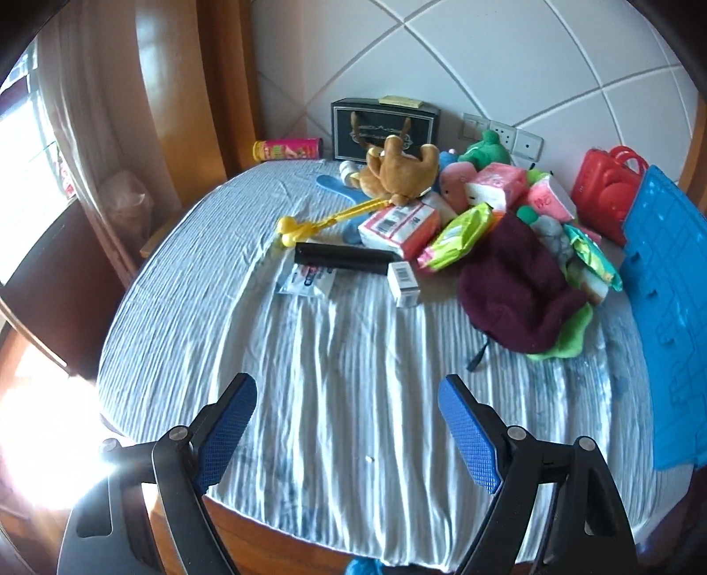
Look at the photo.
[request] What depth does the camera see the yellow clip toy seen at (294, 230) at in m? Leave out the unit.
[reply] 0.45
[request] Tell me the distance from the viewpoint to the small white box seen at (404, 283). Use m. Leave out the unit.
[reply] 0.38
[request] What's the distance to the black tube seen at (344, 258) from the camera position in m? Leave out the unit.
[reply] 0.40
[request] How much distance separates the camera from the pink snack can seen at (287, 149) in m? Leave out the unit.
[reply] 0.70
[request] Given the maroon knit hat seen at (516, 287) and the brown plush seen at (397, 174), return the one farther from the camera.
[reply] brown plush
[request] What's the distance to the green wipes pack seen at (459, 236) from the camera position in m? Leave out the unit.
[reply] 0.35
